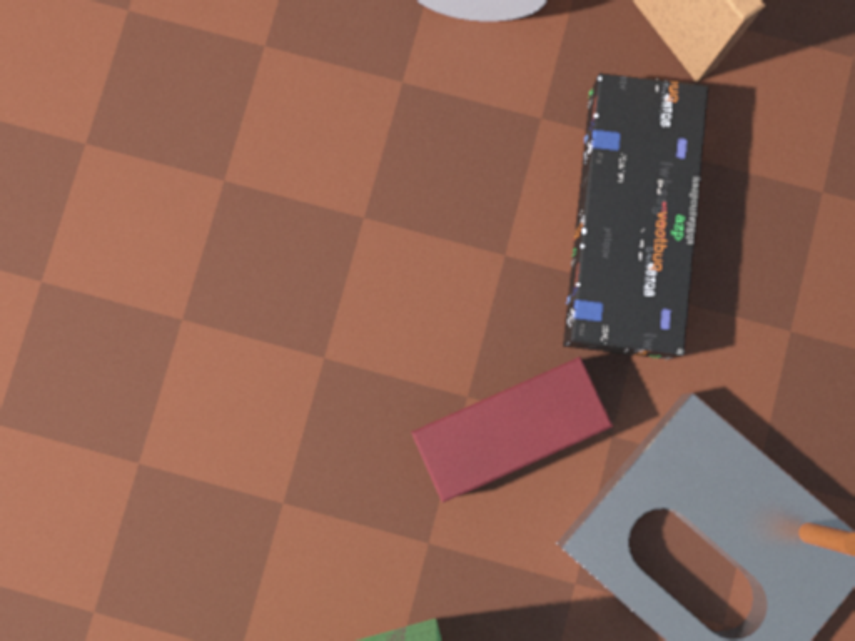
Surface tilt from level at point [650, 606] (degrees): 0 degrees
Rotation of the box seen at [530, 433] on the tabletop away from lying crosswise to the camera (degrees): 24 degrees
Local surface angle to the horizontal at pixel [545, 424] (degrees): 0 degrees
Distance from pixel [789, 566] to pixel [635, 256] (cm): 10.9 cm
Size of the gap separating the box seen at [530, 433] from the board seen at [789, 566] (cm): 1.3 cm
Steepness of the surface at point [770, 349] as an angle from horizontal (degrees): 0 degrees
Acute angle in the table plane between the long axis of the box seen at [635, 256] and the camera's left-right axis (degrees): 83 degrees
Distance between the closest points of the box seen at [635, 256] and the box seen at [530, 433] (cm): 0.4 cm
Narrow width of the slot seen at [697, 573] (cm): 2.2 cm
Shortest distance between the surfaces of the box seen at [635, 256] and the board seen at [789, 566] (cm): 1.2 cm
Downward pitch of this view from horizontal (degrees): 83 degrees
